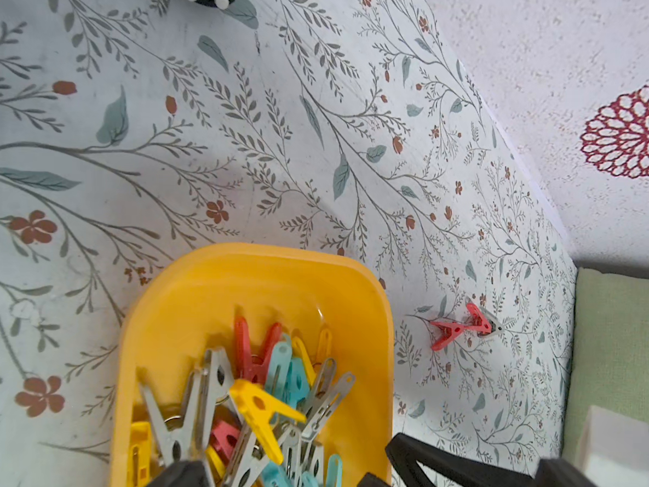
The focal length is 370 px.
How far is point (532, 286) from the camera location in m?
0.566

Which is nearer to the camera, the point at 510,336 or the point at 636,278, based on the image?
the point at 510,336

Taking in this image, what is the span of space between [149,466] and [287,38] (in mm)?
289

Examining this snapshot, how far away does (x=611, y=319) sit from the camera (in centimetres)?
62.3

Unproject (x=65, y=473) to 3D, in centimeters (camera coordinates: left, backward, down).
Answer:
(12.8, -19.8, 11.0)

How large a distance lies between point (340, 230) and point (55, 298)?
0.624 feet

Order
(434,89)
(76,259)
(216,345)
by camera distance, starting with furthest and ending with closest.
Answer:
(434,89) → (216,345) → (76,259)

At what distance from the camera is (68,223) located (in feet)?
0.695

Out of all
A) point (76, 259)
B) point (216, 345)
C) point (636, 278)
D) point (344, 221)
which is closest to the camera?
point (76, 259)

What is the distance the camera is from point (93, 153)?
0.222 meters

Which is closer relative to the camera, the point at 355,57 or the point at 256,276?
the point at 256,276

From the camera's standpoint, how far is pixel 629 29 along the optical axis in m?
0.390

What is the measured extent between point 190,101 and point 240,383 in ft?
0.554

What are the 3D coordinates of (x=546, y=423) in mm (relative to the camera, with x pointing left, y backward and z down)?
(-382, -563, 291)

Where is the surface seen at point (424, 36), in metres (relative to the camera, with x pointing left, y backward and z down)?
(-0.118, -0.426, -0.221)

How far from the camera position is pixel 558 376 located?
61.7cm

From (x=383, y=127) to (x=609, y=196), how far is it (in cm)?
48.8

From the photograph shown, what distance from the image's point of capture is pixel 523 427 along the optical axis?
1.678ft

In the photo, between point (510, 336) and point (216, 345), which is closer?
point (216, 345)

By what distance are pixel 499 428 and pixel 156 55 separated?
53.0 cm

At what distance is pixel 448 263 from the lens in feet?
1.356

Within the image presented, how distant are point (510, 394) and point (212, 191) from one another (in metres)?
0.476

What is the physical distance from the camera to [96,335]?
213 mm
